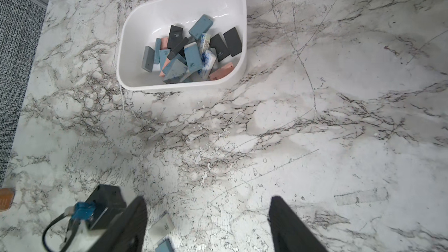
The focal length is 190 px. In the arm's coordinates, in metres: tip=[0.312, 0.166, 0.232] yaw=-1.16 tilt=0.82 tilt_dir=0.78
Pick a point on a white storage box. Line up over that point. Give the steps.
White storage box: pixel (179, 3)
Spot straight below the gripper: (263, 177)
Gap right in the picture ≈ -0.125 m
Gap up in the picture ≈ 0.288 m
Picture right, in the arm's axes = (cos(yaw), sin(yaw)) = (cos(-1.16), sin(-1.16)) = (0.399, -0.917)
Picture up, in the arm's axes = (-sin(yaw), cos(yaw)) = (0.917, 0.399)
Move = gap right × picture right + gap up × picture up = -0.125 × (0.399, -0.917) + 0.288 × (0.917, 0.399) = (0.214, 0.230) m
Target = tip + move = (0.312, 0.166) + (0.214, 0.230) = (0.526, 0.396) m
Distance to move = √(0.214² + 0.230²) = 0.314 m
Already lined up (within 0.02 m)? 0.314 ≥ 0.02, so no
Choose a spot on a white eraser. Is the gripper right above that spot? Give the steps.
White eraser: pixel (161, 226)
Spot straight below the gripper: (263, 177)
Gap right in the picture ≈ -0.176 m
Gap up in the picture ≈ -0.078 m
Picture right, in the arm's axes = (cos(yaw), sin(yaw)) = (cos(-1.16), sin(-1.16)) = (0.399, -0.917)
Picture up, in the arm's axes = (-sin(yaw), cos(yaw)) = (0.917, 0.399)
Move = gap right × picture right + gap up × picture up = -0.176 × (0.399, -0.917) + (-0.078) × (0.917, 0.399) = (-0.142, 0.130) m
Target = tip + move = (0.312, 0.166) + (-0.142, 0.130) = (0.170, 0.296) m
Distance to move = √((-0.142)² + 0.130²) = 0.193 m
Lined up (within 0.02 m)? 0.193 ≥ 0.02, so no
